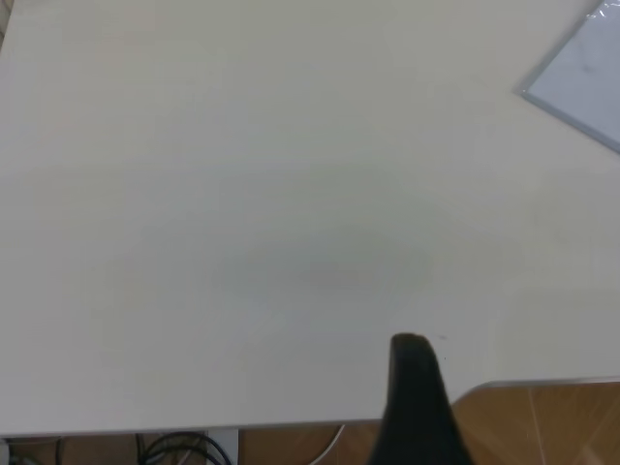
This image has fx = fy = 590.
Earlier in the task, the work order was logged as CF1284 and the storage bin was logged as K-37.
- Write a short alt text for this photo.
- A mostly bare white tabletop seen from above, with a dark blurry shape at the bottom edge and cables on the floor below.
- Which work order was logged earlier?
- The work order logged earlier was CF1284.
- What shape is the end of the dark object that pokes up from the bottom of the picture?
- It is a narrow finger-like shape with a blunt, slightly rounded tip.
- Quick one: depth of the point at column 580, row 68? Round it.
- The z-distance from the camera to the point at column 580, row 68 is 58 cm.
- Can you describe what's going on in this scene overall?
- The camera looks down on a pale, nearly empty work surface, with part of a flat, shiny grey item showing at the upper right. A dark, out-of-focus shape, probably part of the gripper, reaches in from the bottom. Beyond the near edge of the surface there is a brown floor with some dark cables on it.
